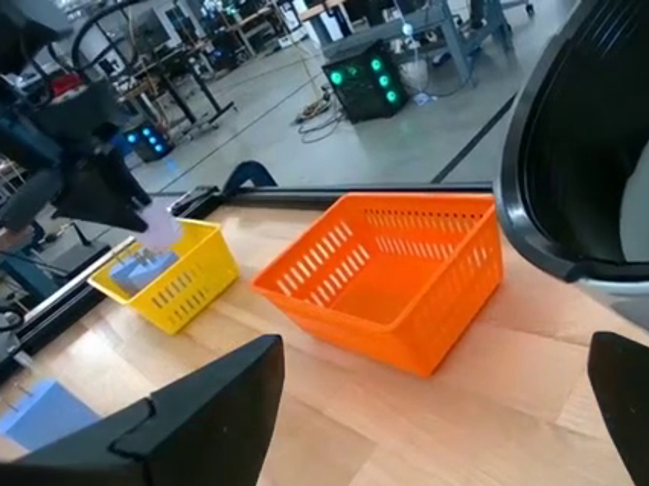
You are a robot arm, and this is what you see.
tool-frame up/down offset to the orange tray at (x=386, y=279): Down: 3.2 inches
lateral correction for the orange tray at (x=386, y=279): Left
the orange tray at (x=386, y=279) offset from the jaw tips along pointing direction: 9.9 inches
